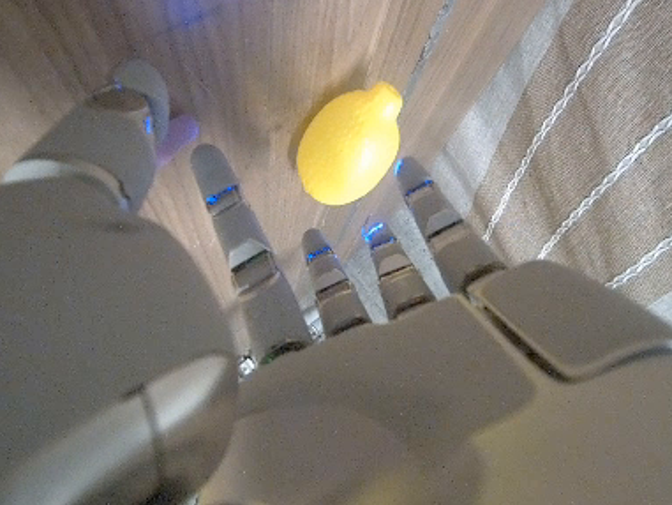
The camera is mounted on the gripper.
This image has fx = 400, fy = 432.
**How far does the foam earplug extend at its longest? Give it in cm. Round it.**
about 8cm

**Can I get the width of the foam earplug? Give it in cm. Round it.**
about 5cm

